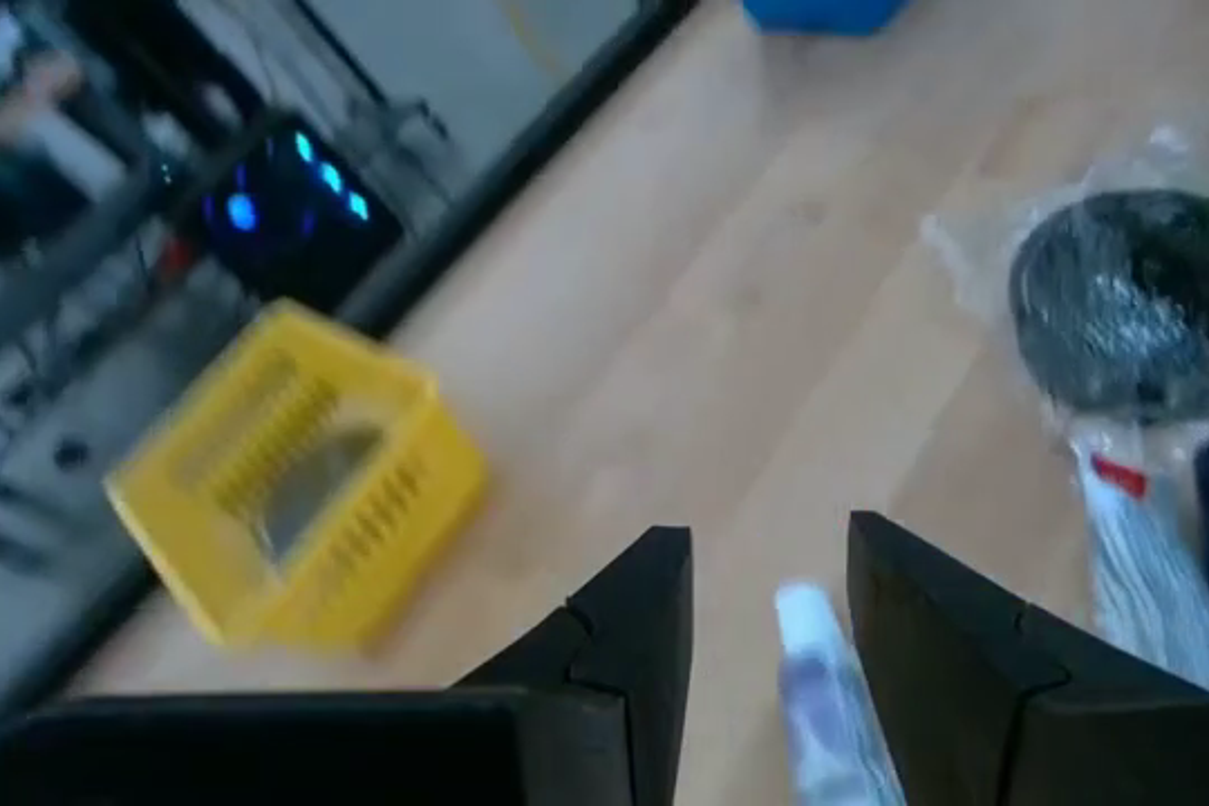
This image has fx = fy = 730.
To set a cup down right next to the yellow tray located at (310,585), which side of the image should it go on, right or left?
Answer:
Left
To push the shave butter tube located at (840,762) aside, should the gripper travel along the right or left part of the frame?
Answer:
Right
